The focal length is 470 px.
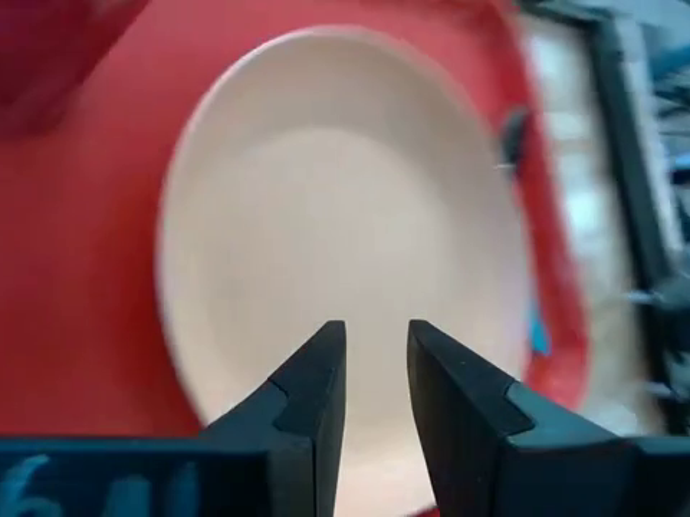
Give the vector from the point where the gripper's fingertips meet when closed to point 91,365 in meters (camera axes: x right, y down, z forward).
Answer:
(-0.111, 0.023, 0.075)

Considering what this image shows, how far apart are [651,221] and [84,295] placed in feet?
1.970

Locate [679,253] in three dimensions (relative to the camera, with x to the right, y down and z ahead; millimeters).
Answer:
(437, -6, 608)

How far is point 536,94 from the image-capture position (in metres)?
0.401

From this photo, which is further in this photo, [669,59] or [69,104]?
[669,59]

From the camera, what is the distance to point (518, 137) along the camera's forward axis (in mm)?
382

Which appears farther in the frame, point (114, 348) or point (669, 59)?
point (669, 59)

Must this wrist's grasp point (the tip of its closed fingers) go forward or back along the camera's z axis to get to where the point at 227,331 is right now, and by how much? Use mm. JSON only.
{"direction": "forward", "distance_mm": 104}

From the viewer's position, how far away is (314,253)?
0.254 m

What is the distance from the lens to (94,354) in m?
0.185

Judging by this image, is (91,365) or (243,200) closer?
(91,365)

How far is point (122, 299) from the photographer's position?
0.194 meters

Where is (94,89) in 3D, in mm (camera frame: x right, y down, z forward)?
(-108, -72, 197)

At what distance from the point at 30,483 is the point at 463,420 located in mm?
56

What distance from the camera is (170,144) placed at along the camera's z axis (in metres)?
0.216

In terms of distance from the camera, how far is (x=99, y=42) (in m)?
0.119

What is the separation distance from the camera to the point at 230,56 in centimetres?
24.2

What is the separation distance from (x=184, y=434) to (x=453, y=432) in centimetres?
16.4

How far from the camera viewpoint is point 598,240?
0.495 metres

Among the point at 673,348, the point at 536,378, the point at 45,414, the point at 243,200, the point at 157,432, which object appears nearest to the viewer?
the point at 45,414

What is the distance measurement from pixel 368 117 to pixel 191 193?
12.8cm

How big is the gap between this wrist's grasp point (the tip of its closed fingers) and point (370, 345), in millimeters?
165

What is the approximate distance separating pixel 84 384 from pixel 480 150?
0.269 m

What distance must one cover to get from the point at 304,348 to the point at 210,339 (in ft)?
0.417

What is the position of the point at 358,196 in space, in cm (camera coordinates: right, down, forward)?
(0.8, -3.7, 27.9)

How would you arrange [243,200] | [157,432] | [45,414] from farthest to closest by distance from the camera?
[243,200]
[157,432]
[45,414]

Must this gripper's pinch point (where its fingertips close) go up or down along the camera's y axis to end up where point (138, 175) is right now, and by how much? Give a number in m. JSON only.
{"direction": "up", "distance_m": 0.057}
